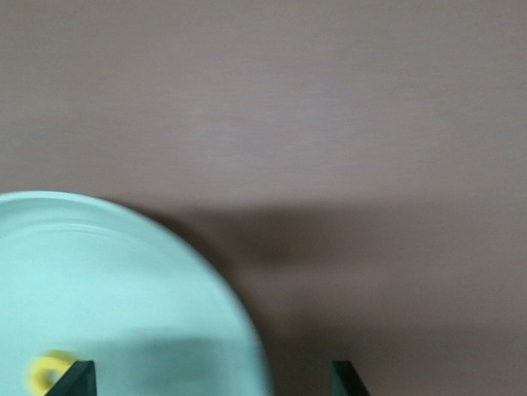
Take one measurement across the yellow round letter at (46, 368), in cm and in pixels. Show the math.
Real size ≈ 2.4 cm
Edges: (29, 388), (62, 352)
Apparent size = √((62 - 29)² + (388 - 352)²) = 49 px
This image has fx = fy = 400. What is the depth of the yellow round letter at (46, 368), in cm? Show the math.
Distance = focal length × real size / apparent size = 400 × 2.4 / 49 = 19.6 cm
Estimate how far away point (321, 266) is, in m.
0.192
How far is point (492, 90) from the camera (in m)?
0.178
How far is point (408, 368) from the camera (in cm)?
19.3
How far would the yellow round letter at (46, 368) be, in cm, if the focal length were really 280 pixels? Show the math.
Distance = focal length × real size / apparent size = 280 × 2.4 / 49 = 13.7 cm
